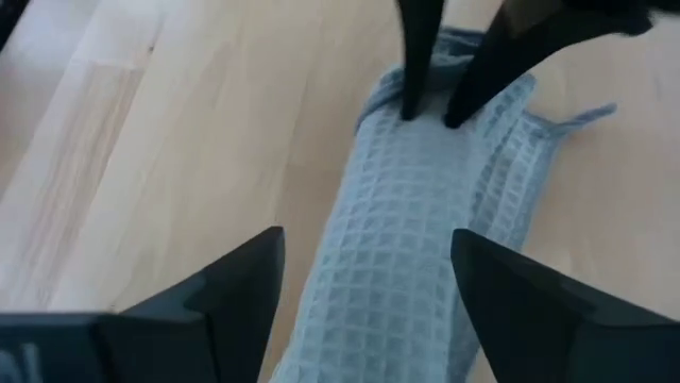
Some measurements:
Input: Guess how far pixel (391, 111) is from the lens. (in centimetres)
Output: 17.5
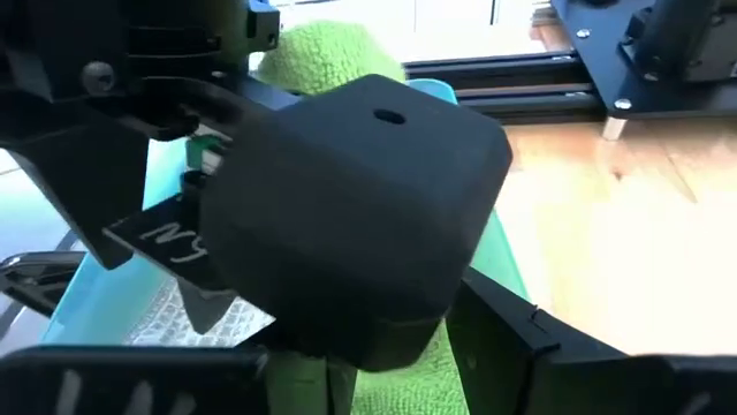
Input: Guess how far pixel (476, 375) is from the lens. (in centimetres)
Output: 8.2
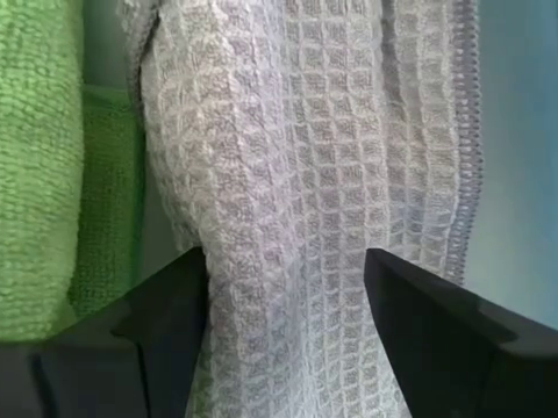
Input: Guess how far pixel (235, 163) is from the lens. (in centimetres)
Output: 8.8
